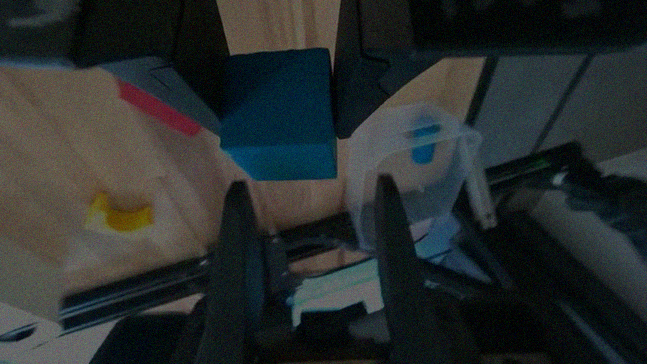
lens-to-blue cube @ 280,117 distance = 8.7 cm
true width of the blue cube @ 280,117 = 3.0 cm
